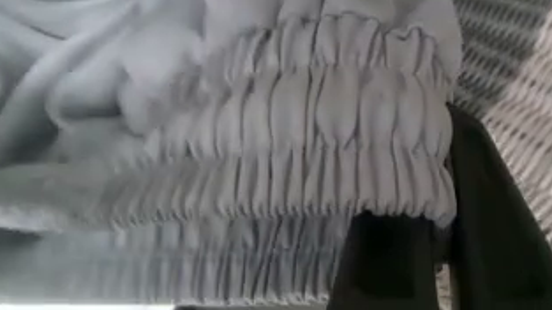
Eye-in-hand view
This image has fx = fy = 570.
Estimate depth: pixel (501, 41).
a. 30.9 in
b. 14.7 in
b.
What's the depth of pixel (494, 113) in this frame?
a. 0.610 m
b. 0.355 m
b.
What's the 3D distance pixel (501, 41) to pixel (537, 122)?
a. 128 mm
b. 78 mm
b.
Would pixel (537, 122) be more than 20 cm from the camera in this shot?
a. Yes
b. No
a.
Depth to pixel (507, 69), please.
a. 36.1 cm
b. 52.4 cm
a.
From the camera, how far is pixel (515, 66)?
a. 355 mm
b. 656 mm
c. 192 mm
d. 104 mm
a.
